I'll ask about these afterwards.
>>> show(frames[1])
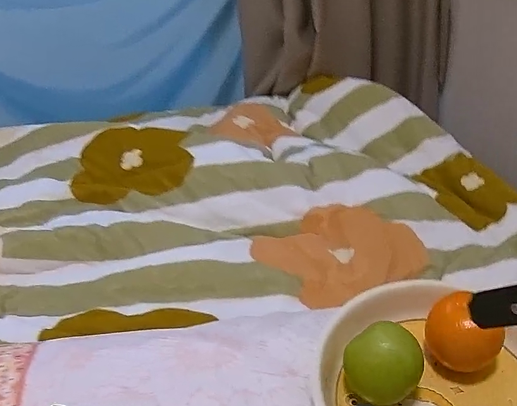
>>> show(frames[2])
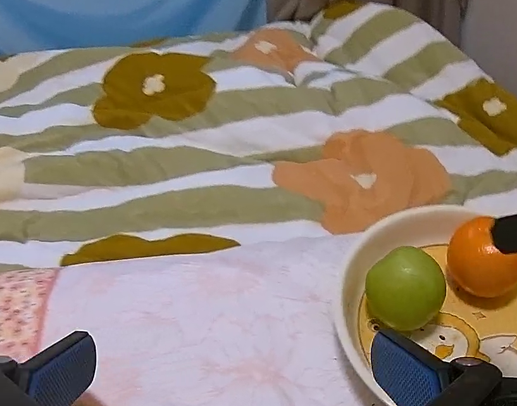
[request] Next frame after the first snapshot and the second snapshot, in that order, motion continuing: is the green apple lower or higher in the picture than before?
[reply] Higher.
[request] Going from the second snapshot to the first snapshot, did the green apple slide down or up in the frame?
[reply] Down.
